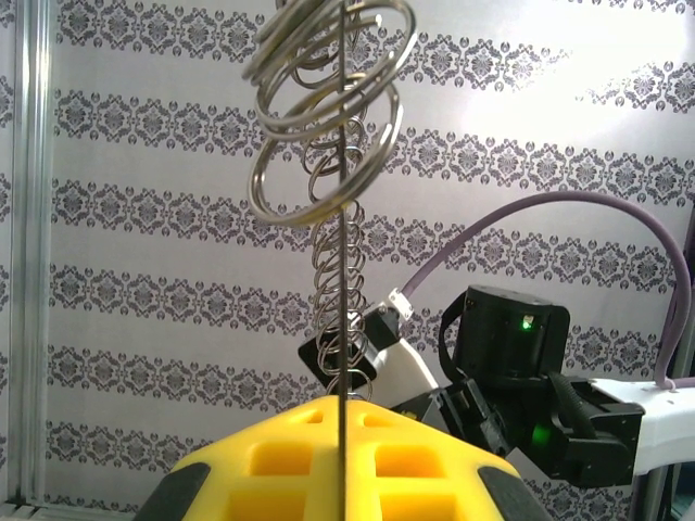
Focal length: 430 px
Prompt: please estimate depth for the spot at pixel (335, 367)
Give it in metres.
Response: approx. 0.261 metres

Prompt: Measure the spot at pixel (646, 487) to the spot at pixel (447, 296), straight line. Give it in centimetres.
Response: approx. 43.9 centimetres

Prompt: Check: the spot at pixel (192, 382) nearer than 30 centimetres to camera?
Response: no

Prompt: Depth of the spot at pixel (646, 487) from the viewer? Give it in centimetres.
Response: approx. 67.0 centimetres

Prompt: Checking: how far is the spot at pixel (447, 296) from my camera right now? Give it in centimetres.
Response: approx. 66.7 centimetres

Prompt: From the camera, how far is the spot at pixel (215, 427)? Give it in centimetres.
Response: approx. 70.7 centimetres

